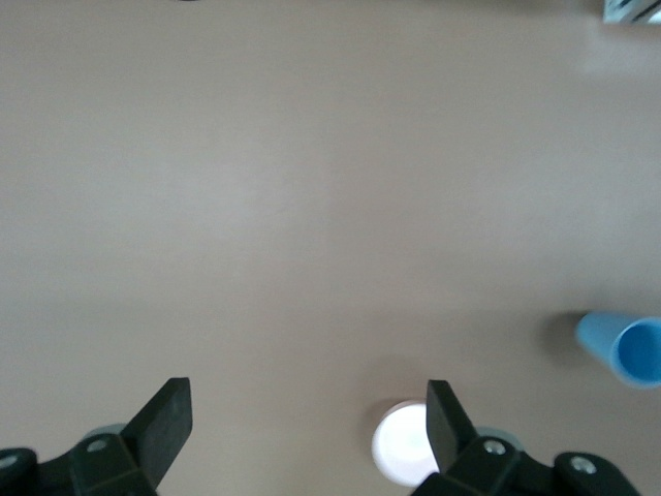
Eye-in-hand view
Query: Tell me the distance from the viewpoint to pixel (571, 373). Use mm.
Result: It's roughly 589 millimeters from the lens.
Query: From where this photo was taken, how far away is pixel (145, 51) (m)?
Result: Depth: 0.60 meters.
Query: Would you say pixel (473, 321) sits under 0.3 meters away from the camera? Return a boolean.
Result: False
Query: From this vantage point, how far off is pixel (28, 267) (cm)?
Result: About 63 centimeters.
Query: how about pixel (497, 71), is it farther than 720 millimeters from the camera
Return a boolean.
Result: False
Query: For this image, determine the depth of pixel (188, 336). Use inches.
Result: Somewhere near 24 inches.
